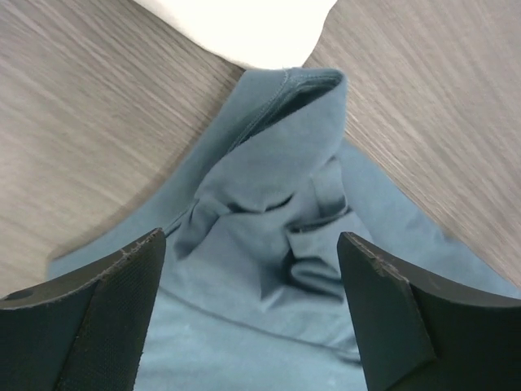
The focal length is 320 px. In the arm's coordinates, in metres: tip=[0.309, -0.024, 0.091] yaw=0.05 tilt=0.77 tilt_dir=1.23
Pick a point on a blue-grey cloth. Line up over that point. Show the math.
Blue-grey cloth: pixel (250, 317)
Going straight down, the gripper lands at: (224, 211)
Offset right in the image: about 0.025 m
Offset up in the image: about -0.092 m
Image right, in the arm's axes = (cos(yaw), sin(yaw)) = (cos(0.05), sin(0.05)) = (0.999, 0.050)
Image up, in the arm's axes = (-sin(yaw), cos(yaw)) = (-0.050, 0.999)
Move = offset right * image right + offset up * image up = 0.025 * (0.999, 0.050) + (-0.092) * (-0.050, 0.999) = (0.030, -0.091) m
Target = tip + move = (0.309, -0.024) + (0.030, -0.091) = (0.339, -0.115) m
Distance to move = sqrt(0.030^2 + (-0.091)^2) = 0.096 m
Lined up already (within 0.02 m)? 0.096 >= 0.02, so no
